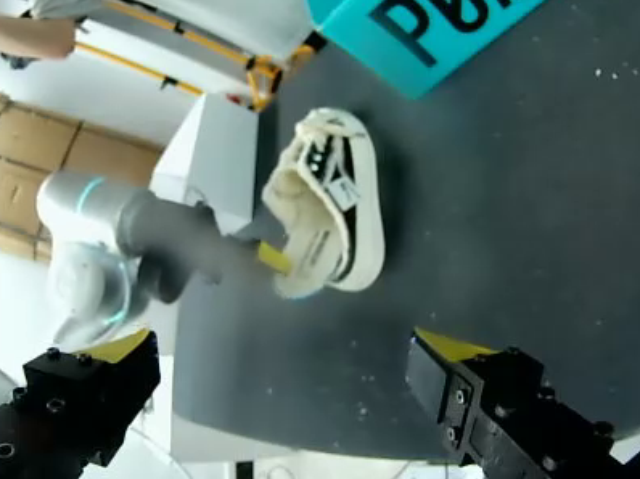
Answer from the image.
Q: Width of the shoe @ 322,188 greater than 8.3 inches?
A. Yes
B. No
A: B
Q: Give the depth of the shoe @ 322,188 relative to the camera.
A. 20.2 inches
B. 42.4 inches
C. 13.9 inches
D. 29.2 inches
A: C
